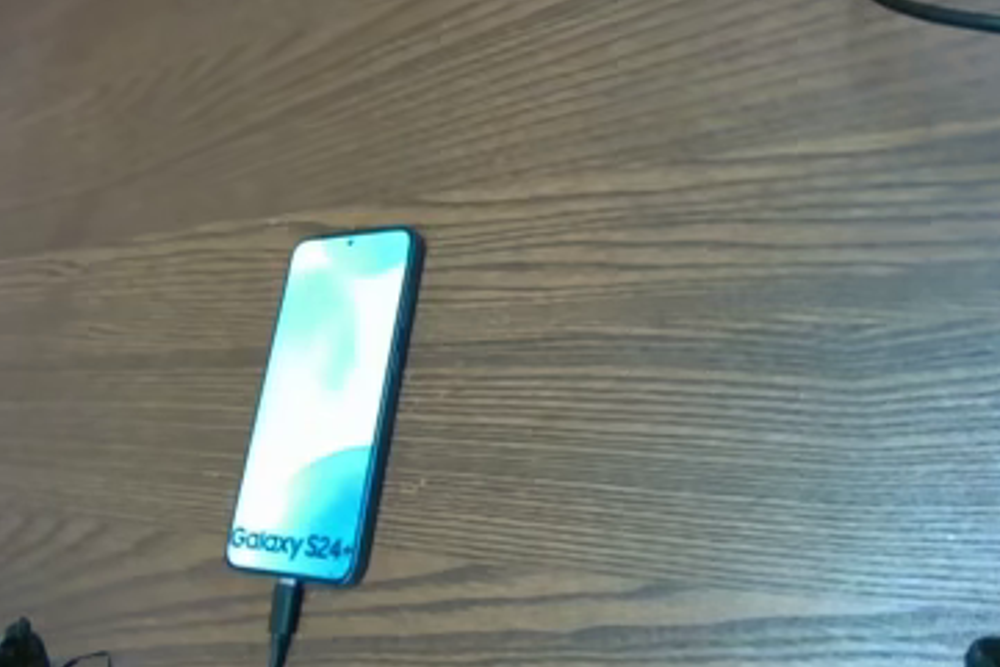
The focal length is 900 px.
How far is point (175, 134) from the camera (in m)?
0.537
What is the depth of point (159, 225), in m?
0.514
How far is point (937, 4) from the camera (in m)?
0.325
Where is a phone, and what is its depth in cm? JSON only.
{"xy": [325, 410], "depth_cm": 39.5}
